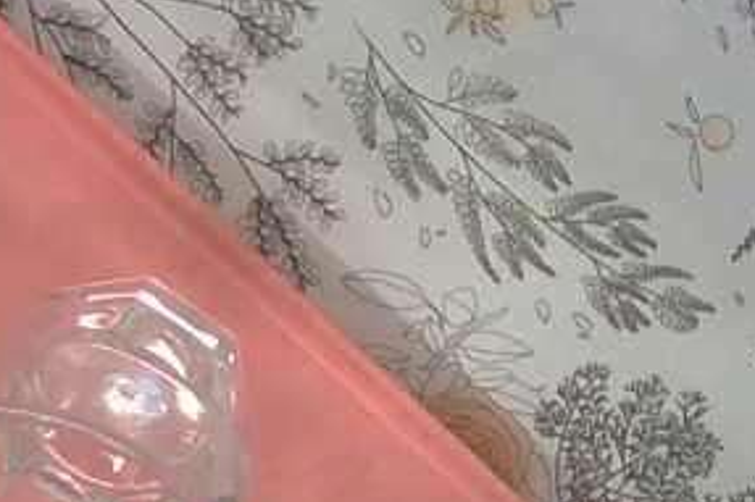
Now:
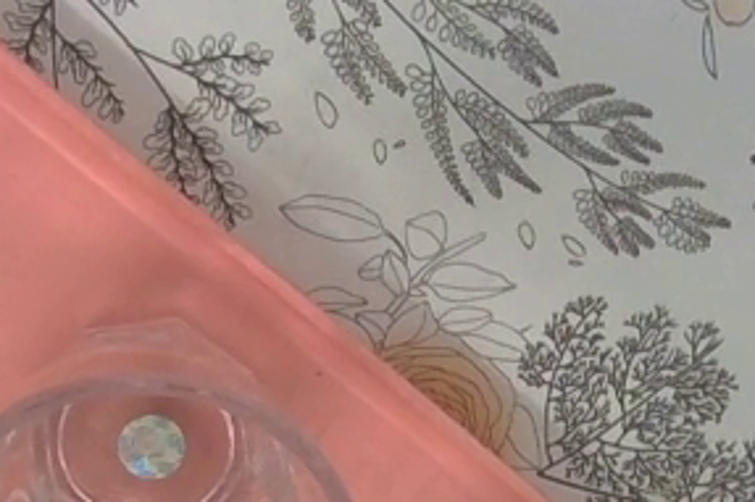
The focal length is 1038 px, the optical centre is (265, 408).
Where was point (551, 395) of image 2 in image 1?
[561, 446]
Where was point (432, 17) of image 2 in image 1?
[470, 134]
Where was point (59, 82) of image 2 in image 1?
[173, 172]
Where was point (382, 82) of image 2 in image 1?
[428, 183]
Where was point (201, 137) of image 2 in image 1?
[282, 220]
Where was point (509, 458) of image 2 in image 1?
[525, 496]
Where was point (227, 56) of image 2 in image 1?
[306, 158]
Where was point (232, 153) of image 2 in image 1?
[306, 234]
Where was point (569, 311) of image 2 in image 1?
[578, 375]
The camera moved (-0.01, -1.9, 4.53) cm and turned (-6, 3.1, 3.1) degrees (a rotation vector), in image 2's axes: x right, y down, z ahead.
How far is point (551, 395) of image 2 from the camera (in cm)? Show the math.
Match in image 1: (561, 446)
Lens distortion: small
With the camera's turn undone = (561, 446) rotated by (6, -3.1, -3.1) degrees = (500, 323)
Shift in y = 323 − 395 = -72 px
Pixels from centre = 323 − 408 = -85 px
Depth = (focal length × move down − pixels from centre × move ahead) ÷ shift = (1038 × (-1.9) − (-85) × 4.53) ÷ (-72) = (-1972.2 − (-385.05)) ÷ (-72) = -1587.15 ÷ (-72) = 22.0 cm
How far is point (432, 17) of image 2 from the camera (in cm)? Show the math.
Match in image 1: (470, 134)
Lens distortion: small
With the camera's turn undone = (470, 134) rotated by (6, -3.1, -3.1) degrees = (400, 7)
Shift in x = 400 − 432 = -32 px
Pixels from centre = 400 − 265 = 135 px
Depth = (focal length × move right − pixels from centre × move ahead) ÷ shift = (1038 × (-0.01) − 135 × 4.53) ÷ (-32) = (-10.38 − 611.55) ÷ (-32) = -621.93 ÷ (-32) = 19.4 cm
